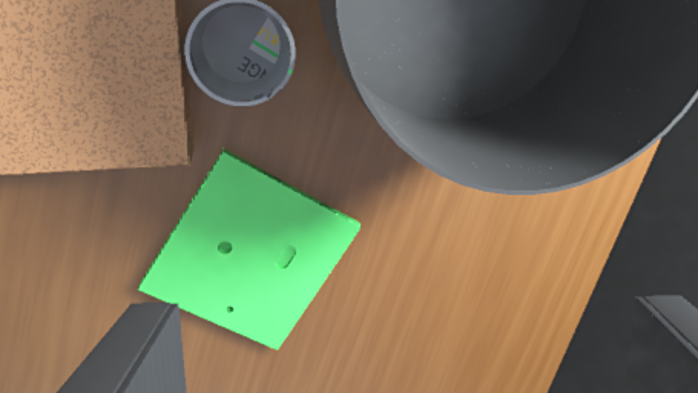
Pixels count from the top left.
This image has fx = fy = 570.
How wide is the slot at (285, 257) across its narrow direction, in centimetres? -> 1
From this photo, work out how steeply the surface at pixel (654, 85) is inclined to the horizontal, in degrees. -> 89
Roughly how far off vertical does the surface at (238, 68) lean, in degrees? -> 90
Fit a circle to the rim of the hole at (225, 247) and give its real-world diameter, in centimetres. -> 1
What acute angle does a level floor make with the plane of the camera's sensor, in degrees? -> 24
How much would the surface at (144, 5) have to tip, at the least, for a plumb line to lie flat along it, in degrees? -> 90
